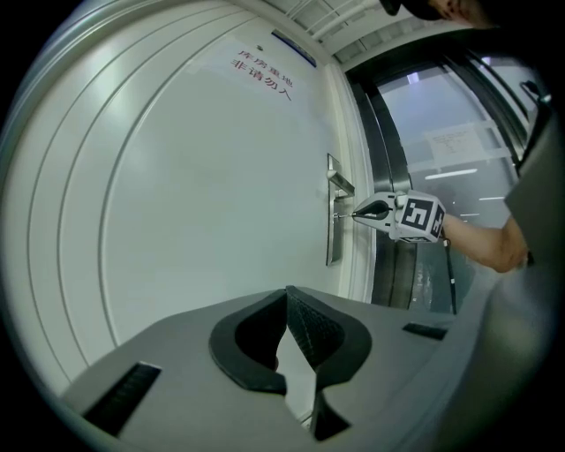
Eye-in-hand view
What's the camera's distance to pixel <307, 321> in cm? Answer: 7.7
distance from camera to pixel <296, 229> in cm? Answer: 28.0
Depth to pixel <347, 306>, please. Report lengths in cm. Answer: 7.3
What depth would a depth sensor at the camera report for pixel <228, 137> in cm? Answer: 19.3
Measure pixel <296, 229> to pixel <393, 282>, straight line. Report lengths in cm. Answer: 68.8
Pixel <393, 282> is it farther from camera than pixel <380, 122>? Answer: No
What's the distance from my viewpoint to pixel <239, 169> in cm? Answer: 20.7
